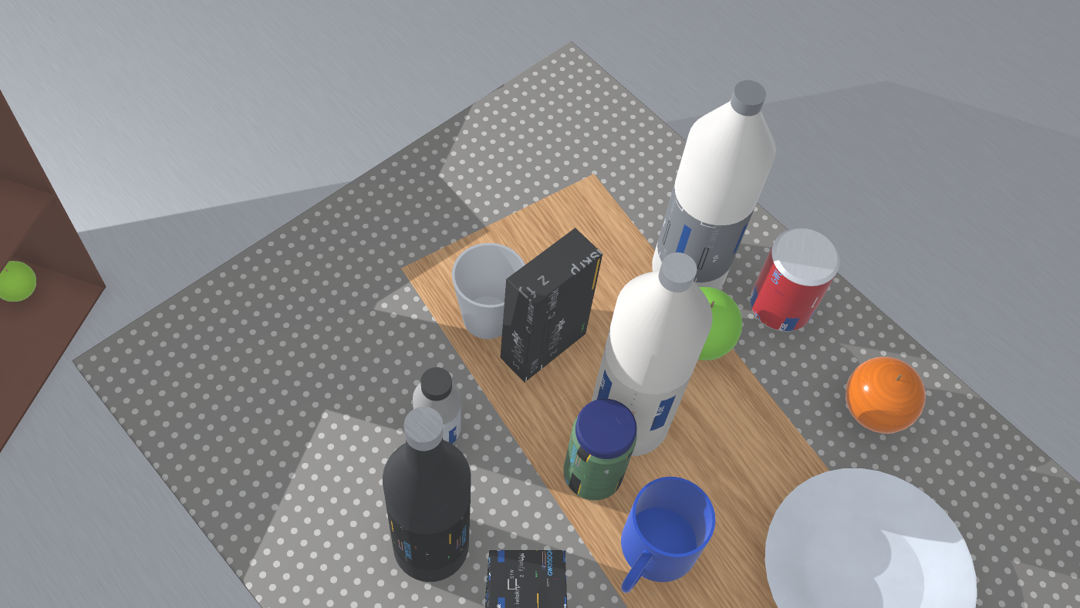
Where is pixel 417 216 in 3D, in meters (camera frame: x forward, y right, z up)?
(1.311, -0.145, 0.104)

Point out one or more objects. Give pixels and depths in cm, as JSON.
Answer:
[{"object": "bottle", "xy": [655, 346], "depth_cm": 97.1}, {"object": "mug", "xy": [668, 528], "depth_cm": 113.5}]

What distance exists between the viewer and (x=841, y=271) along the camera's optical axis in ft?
7.599

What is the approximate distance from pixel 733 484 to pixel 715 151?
35.4cm

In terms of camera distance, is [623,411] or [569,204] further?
[569,204]

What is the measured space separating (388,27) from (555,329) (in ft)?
5.267

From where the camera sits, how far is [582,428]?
3.450ft

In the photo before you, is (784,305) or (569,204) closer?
(784,305)

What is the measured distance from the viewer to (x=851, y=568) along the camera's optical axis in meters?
1.127

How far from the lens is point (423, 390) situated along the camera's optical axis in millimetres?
1065

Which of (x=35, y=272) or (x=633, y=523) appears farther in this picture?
(x=35, y=272)

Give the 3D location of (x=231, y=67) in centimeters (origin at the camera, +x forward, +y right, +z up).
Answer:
(248.0, -69.2, 52.9)

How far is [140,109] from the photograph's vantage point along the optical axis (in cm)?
240.6

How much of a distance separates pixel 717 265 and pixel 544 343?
214 millimetres

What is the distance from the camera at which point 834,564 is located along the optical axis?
1.128 metres

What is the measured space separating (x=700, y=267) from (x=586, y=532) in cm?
31.4

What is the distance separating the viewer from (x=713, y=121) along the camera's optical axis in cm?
106.6

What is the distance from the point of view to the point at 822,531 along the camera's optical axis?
3.757 ft
